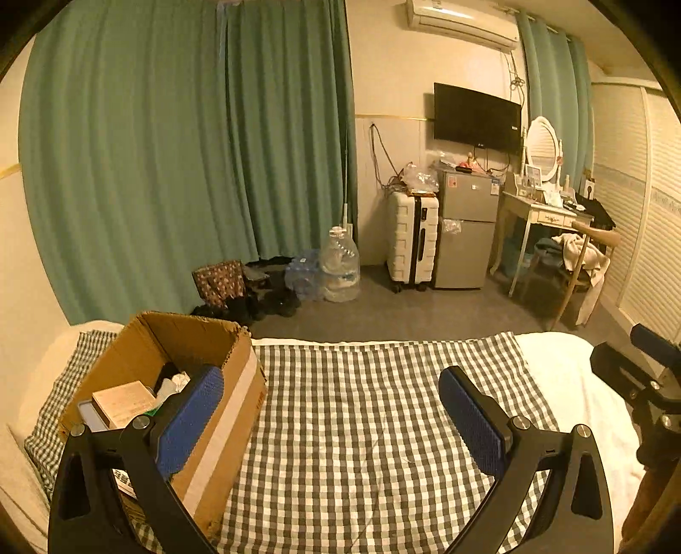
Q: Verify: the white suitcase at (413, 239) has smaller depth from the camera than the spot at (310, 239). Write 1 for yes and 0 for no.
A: 1
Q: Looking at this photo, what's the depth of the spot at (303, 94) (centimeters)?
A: 147.5
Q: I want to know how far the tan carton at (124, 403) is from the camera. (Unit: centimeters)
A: 25.9
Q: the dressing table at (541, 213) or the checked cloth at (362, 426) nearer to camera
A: checked cloth
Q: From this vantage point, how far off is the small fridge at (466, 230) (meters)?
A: 1.432
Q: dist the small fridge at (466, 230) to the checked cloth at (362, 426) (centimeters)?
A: 146.6
